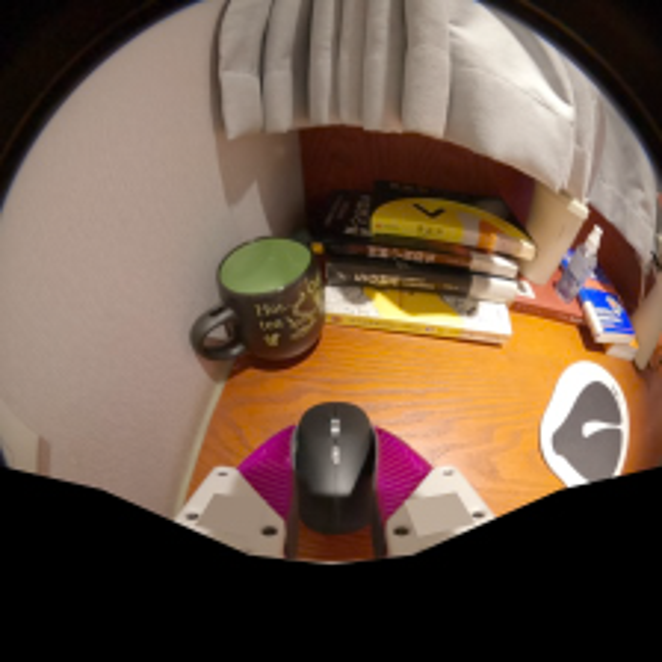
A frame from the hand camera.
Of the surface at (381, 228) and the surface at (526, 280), the surface at (526, 280) is lower.
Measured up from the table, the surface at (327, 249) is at 0.059 m.
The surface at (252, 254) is 0.099 m above the table.
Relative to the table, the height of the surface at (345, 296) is 0.022 m.
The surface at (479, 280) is 0.053 m above the table.
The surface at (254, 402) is 0.000 m above the table.
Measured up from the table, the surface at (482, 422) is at 0.000 m.
